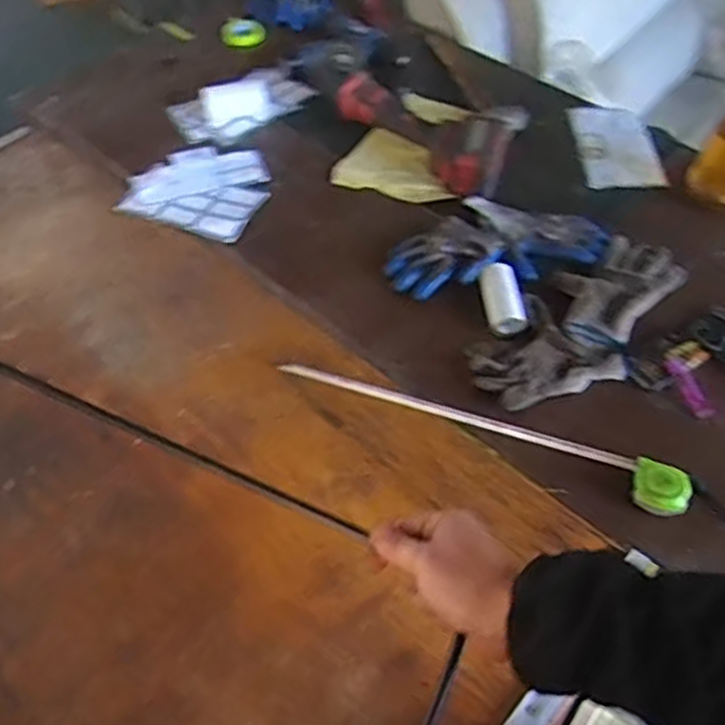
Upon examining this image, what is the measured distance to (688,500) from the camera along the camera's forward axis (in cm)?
81.6

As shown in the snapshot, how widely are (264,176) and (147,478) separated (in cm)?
52.7

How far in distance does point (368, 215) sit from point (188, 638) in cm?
64.9

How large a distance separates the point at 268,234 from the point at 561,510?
0.575 meters

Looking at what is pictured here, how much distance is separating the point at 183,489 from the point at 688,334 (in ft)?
2.184

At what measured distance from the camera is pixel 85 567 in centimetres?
82.8

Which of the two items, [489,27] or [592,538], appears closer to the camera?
[592,538]

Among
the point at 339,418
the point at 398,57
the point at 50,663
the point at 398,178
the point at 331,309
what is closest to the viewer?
the point at 50,663

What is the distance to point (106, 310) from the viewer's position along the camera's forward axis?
1044 mm

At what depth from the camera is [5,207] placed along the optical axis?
116.7 centimetres

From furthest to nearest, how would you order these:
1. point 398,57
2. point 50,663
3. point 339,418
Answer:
point 398,57 > point 339,418 > point 50,663

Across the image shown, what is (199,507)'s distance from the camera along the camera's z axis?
0.864 metres

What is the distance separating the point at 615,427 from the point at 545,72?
947 mm

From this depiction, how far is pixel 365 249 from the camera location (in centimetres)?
109.4

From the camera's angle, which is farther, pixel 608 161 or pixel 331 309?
pixel 608 161

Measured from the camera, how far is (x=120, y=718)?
0.730 m

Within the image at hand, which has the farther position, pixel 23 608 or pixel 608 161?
pixel 608 161

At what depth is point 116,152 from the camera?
56.69 inches

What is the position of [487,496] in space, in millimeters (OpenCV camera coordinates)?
(143, 153, 857)

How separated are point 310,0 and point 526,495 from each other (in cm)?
107.5

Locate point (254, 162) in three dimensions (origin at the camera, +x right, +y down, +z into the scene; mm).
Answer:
(-172, -318, 1191)

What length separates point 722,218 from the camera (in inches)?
44.04

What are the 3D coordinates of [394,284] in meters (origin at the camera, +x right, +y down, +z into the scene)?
(0.044, -0.108, 1.036)
